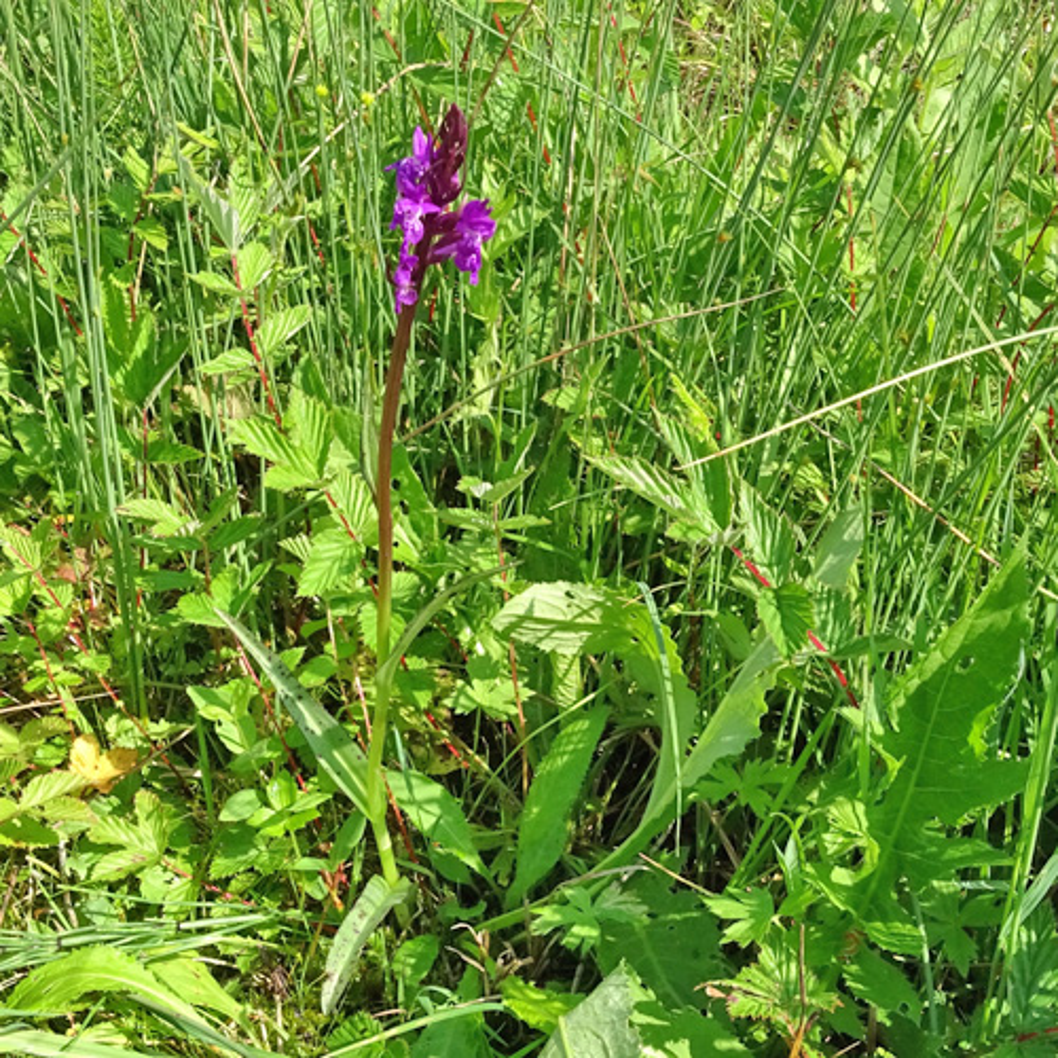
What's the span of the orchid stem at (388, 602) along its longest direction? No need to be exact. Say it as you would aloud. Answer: twenty centimetres
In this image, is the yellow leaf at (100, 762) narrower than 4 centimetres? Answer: yes
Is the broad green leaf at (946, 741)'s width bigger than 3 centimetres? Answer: yes
